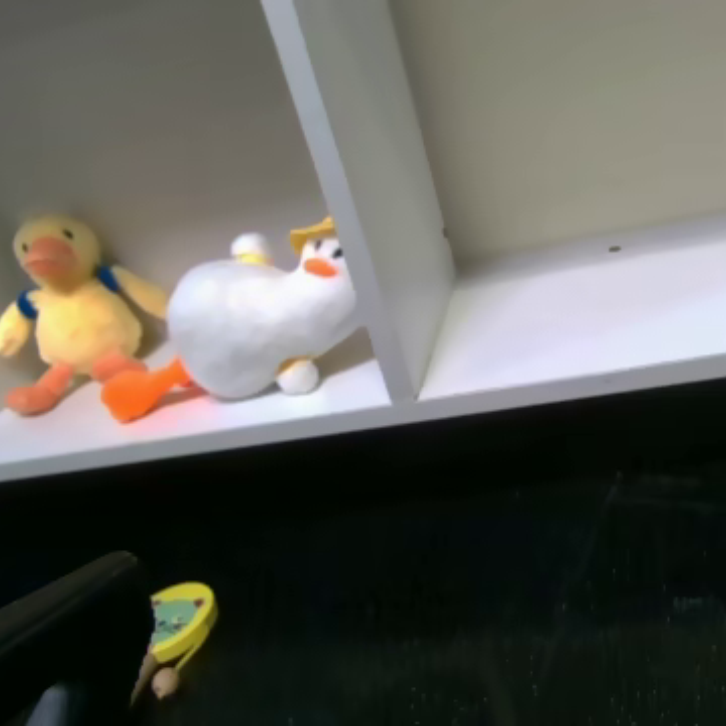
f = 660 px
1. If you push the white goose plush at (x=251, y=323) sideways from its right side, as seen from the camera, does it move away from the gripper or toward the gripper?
Away from the gripper
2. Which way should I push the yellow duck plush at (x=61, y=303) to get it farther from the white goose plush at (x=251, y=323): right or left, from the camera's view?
Left
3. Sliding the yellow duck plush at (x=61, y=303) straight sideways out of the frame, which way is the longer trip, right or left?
Right
